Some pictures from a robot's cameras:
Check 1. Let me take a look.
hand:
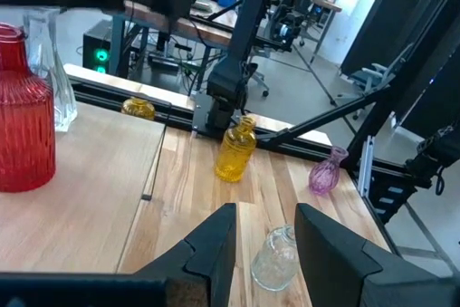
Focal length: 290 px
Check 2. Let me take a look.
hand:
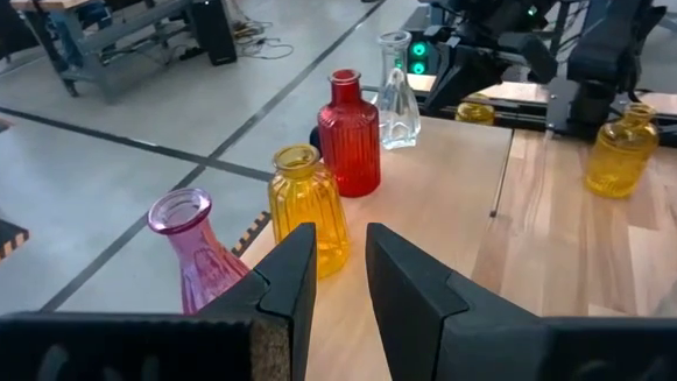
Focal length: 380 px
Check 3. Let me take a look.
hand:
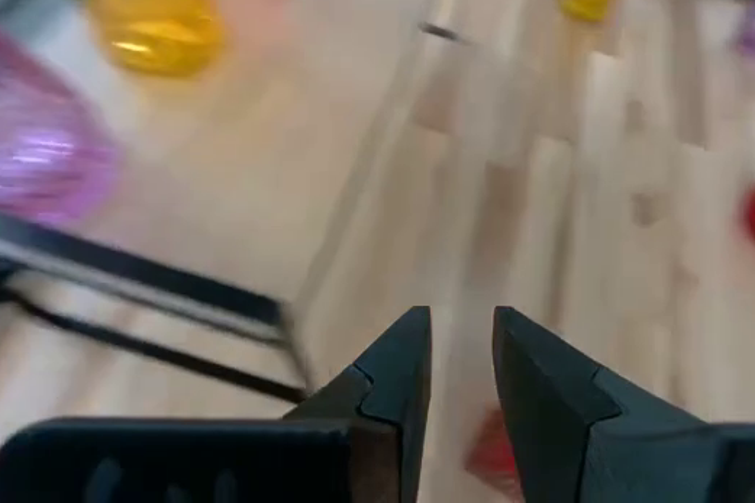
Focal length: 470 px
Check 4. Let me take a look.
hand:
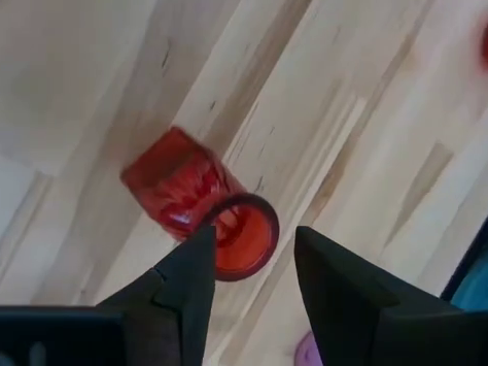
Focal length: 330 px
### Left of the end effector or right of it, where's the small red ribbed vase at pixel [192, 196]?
left

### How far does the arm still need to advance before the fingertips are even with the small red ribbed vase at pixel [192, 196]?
4.4 cm

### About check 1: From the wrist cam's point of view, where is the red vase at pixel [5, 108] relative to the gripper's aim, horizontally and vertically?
left: 17.8 cm; up: 2.4 cm

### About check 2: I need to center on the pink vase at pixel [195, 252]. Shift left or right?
left

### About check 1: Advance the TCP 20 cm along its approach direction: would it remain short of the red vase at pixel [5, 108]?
no

